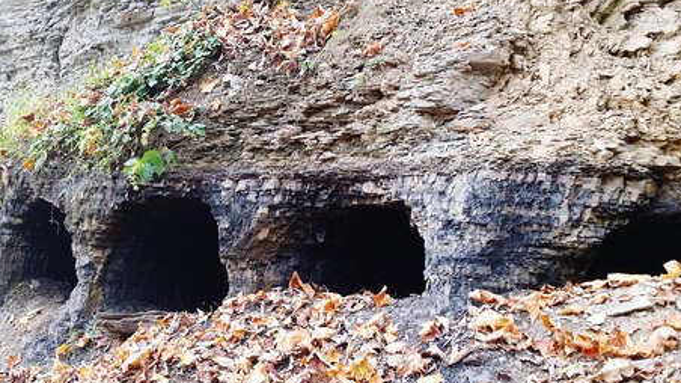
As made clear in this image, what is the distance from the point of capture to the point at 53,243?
26.1ft

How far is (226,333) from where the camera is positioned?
4.59m

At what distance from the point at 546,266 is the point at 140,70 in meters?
4.61

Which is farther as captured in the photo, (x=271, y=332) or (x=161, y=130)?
(x=161, y=130)

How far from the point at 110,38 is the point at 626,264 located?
300 inches

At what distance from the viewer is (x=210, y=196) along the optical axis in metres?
5.65

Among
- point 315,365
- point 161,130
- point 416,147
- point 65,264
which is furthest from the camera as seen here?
point 65,264

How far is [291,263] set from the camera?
562 cm

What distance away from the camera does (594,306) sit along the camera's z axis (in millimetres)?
3609

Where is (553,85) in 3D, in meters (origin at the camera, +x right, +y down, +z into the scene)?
(1.57, -0.78, 4.59)

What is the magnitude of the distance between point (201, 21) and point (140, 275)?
2963mm

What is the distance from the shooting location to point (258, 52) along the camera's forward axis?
6024mm

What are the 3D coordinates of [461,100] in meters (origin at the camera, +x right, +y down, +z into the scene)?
(0.93, -0.70, 4.74)

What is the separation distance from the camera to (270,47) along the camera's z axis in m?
5.93

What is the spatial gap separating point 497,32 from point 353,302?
7.86 ft

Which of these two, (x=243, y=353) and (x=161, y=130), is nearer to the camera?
(x=243, y=353)

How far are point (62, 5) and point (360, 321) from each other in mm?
8439

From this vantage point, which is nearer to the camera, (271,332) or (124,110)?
(271,332)

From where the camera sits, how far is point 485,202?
14.1 feet

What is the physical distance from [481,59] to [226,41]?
111 inches

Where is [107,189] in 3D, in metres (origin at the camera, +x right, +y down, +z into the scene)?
(-2.40, -0.02, 5.98)

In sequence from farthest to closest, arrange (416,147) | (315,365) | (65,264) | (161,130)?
(65,264), (161,130), (416,147), (315,365)

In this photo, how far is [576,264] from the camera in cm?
429
